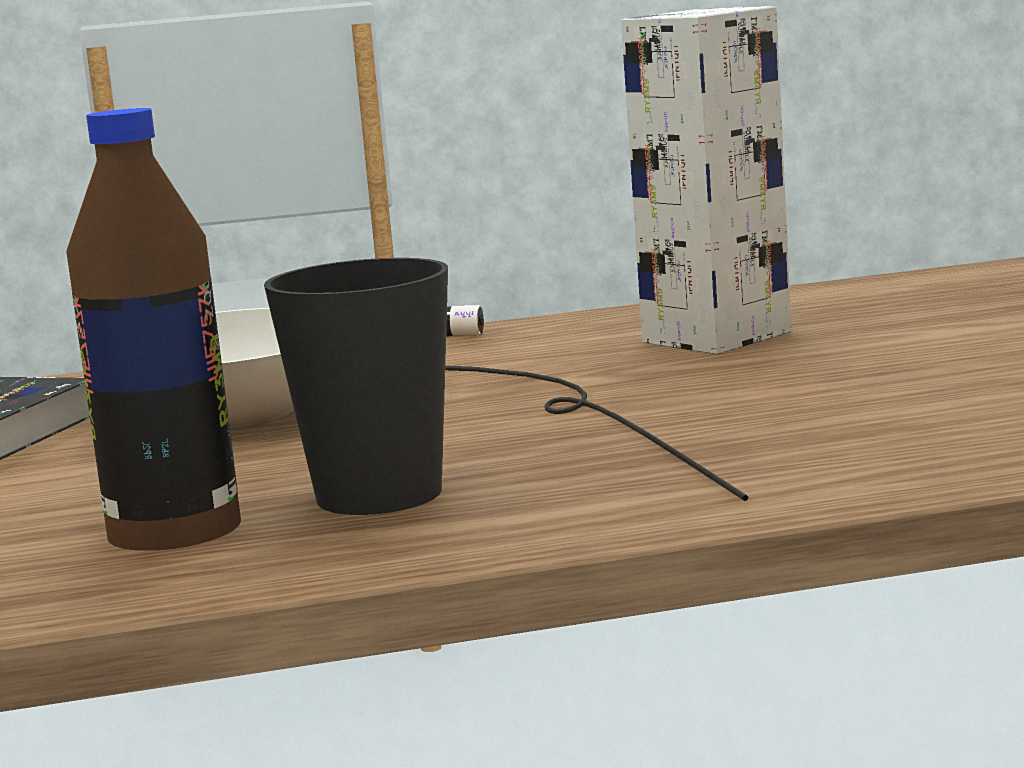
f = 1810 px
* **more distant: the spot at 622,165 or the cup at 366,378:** The spot at 622,165.
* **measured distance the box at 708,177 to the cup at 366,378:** 351 millimetres.
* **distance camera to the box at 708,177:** 1126 millimetres.
